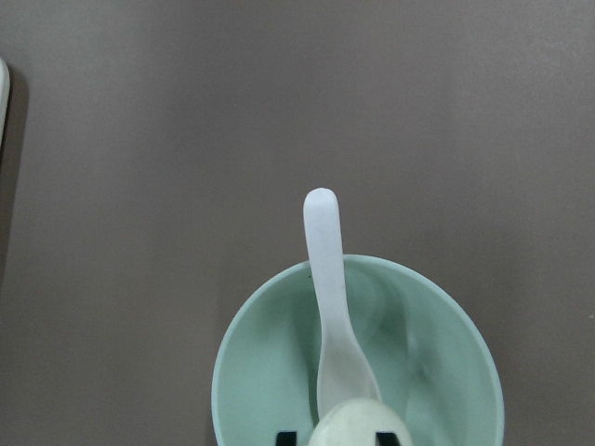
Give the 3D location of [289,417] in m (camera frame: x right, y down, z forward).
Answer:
(-0.005, 0.104, 0.228)

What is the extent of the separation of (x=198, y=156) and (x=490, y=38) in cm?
20.5

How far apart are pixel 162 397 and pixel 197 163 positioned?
15.6 cm

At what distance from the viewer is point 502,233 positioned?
24.8 cm

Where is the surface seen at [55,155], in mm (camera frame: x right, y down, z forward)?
(-186, -51, 329)

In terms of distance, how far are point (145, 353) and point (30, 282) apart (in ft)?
0.36

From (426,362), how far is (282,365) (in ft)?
0.25

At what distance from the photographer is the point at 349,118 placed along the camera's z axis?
0.922 ft

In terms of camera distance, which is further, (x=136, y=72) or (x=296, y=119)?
(x=136, y=72)

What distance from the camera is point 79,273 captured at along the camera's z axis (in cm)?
30.5

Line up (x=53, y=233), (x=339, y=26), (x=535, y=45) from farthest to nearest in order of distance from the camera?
(x=53, y=233) > (x=339, y=26) > (x=535, y=45)

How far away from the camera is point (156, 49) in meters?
0.33

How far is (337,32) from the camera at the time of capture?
294mm

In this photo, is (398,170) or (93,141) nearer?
(398,170)

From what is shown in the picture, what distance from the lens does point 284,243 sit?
0.28 metres

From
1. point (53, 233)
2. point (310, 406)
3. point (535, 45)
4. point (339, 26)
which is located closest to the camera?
point (310, 406)

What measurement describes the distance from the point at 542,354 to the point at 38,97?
0.40m

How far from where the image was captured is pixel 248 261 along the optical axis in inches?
10.98

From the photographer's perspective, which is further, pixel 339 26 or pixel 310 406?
pixel 339 26

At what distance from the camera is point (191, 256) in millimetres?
288

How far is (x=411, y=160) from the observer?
0.27 metres

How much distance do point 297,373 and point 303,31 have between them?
226 mm

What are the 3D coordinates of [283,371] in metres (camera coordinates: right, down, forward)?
(-0.008, 0.080, 0.230)
